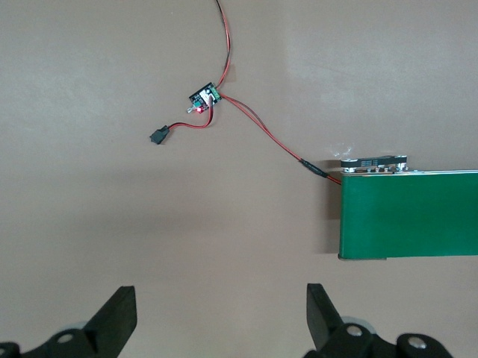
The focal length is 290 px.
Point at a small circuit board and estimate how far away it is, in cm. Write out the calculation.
Location: (199, 100)
Edge pixels: (187, 110), (216, 90)
Span in pixels = sqrt((216 - 187)^2 + (110 - 90)^2) = 35 px
Actual span ≈ 6.4 cm
Distance = focal length * actual span / span in pixels = 290 * 6.4 / 35 = 53.0 cm
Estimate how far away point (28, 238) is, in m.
0.591
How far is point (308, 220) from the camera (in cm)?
56.8
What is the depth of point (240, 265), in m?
0.592
